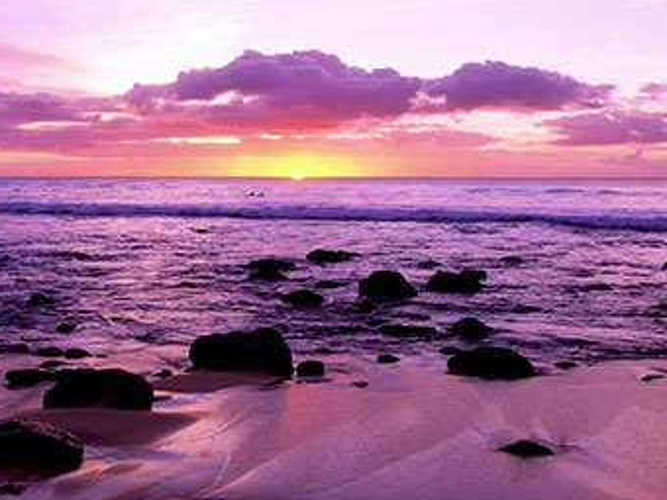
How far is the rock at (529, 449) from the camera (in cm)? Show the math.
Edge pixels: (495, 450), (554, 450)
Real size ≈ 35.6 cm
Size in pixels = 554 − 495 = 59 px
Focal length ≈ 790 px
Depth = focal length × real size ÷ size in pixels = 790 × 35.6 ÷ 59 = 476.7 cm
